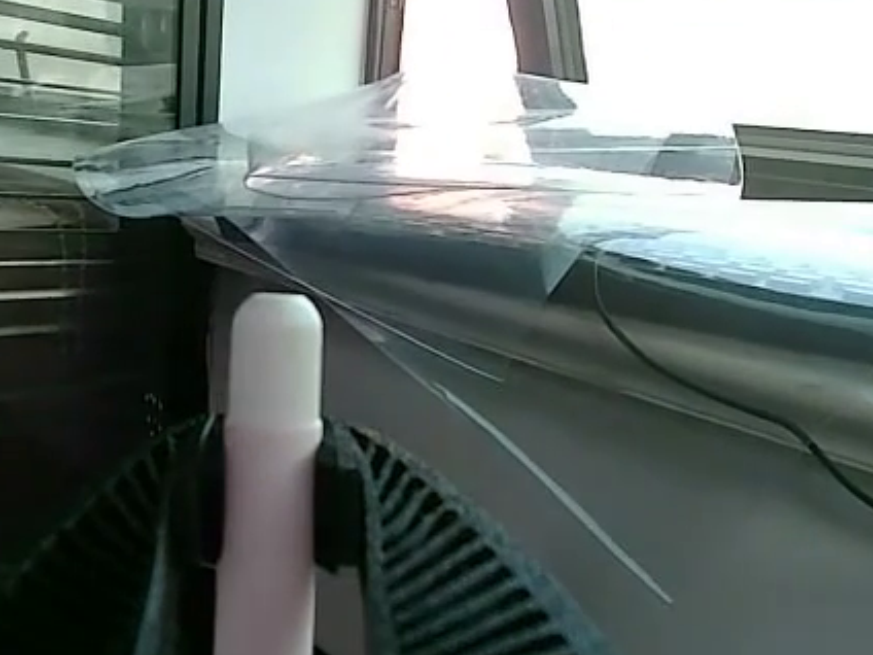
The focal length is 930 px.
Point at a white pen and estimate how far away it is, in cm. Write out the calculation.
Location: (268, 573)
Edges: (224, 539), (312, 543)
Size in pixels = sqrt((312 - 224)^2 + (543 - 539)^2) = 88 px
Physical size: about 1.2 cm
Distance = focal length * physical size / size in pixels = 930 * 1.2 / 88 = 12.7 cm
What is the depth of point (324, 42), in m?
0.606
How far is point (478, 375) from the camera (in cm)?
42.5
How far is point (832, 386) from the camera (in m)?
0.308
